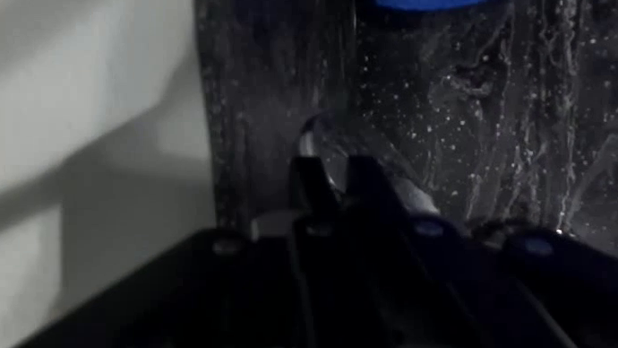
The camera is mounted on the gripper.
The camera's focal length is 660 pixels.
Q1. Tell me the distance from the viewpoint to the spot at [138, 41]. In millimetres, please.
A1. about 158 millimetres

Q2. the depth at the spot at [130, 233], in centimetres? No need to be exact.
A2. about 17 centimetres

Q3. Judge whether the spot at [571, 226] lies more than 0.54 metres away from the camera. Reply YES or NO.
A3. NO

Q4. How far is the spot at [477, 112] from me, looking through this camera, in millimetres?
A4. about 268 millimetres

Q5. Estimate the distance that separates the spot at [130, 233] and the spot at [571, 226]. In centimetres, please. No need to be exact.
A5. about 18 centimetres

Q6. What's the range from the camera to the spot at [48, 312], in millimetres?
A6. about 142 millimetres

